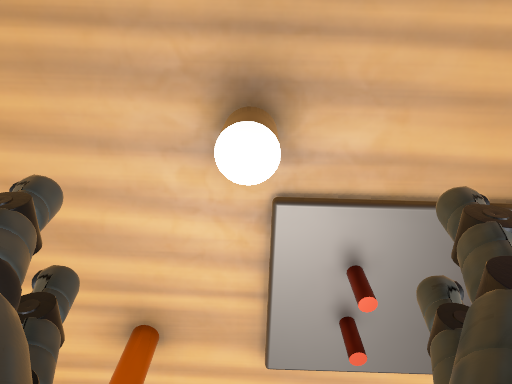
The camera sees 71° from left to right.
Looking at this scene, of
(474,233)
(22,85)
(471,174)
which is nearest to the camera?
(474,233)

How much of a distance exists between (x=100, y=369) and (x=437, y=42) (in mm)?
467

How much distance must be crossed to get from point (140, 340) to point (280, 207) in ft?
0.661

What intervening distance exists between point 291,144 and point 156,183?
125mm

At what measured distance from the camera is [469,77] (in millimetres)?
283

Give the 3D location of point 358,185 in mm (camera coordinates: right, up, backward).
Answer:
(91, 6, -319)

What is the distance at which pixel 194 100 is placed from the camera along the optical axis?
0.293m

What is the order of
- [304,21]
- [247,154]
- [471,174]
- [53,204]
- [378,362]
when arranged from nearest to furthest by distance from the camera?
[53,204] → [247,154] → [304,21] → [471,174] → [378,362]

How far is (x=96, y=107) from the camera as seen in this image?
297mm

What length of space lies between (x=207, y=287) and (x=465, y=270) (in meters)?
0.303

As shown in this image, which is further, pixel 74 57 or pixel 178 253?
pixel 178 253

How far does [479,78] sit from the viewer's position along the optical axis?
28.3cm

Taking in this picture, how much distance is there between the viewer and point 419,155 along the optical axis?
1.010 ft

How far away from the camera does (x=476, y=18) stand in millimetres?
267

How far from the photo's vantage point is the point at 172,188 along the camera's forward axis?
12.72 inches

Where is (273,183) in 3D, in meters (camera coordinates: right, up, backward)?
(0.016, 0.008, -0.320)

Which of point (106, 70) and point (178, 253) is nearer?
point (106, 70)

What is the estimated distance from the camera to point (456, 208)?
115mm

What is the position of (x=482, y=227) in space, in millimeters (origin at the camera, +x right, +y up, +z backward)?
(60, -9, -96)

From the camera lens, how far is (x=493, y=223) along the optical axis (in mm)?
96

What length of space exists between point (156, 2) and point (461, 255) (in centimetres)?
26.5

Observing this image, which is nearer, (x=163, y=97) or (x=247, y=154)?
(x=247, y=154)

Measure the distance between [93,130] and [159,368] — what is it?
0.900 ft
